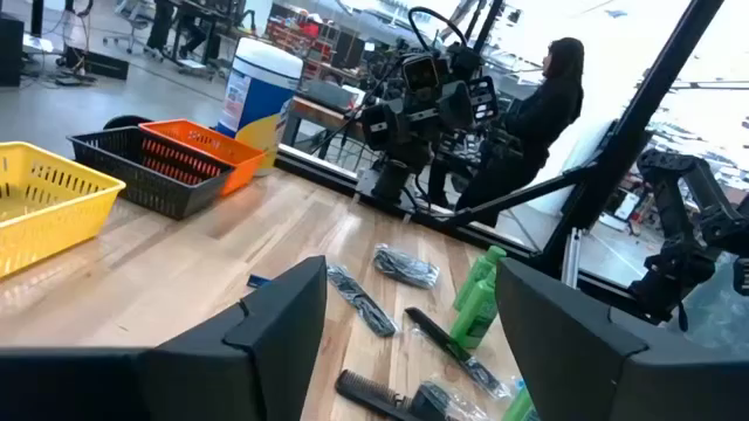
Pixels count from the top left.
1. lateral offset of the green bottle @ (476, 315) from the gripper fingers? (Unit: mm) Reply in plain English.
The left-right offset of the green bottle @ (476, 315) with respect to the end effector is 100 mm to the right.
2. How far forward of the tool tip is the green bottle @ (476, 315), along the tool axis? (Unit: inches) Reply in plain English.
The axial distance from the jaws to the green bottle @ (476, 315) is 10.2 in.
